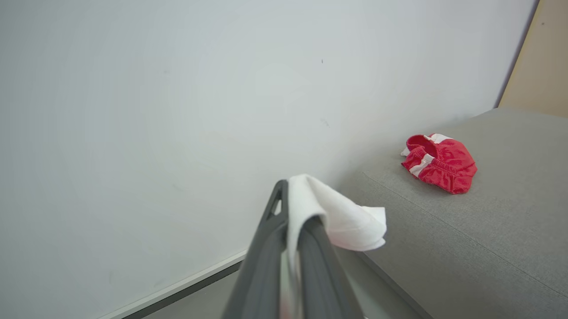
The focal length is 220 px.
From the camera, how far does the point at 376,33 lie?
0.608 m

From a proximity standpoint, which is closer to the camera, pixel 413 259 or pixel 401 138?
pixel 413 259

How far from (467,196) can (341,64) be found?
445 mm

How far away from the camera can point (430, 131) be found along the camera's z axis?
101.6 centimetres

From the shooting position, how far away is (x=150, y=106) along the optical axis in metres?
0.410

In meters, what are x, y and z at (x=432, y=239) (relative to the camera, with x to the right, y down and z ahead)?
(0.315, 0.152, 0.452)

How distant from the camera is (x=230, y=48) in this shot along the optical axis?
0.440 m

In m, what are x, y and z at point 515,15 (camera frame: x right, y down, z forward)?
(1.149, -0.764, 0.987)

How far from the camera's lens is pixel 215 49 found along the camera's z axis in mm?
428

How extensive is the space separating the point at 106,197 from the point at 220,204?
0.815 feet

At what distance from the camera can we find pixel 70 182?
391mm

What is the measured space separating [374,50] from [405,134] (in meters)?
0.426

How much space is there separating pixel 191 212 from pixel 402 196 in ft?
1.729

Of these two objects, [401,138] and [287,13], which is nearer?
[287,13]

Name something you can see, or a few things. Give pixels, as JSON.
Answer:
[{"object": "white cloth", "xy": [337, 212]}]

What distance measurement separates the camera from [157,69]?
39.2cm

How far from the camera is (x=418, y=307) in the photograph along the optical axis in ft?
1.786

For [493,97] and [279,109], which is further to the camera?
[493,97]
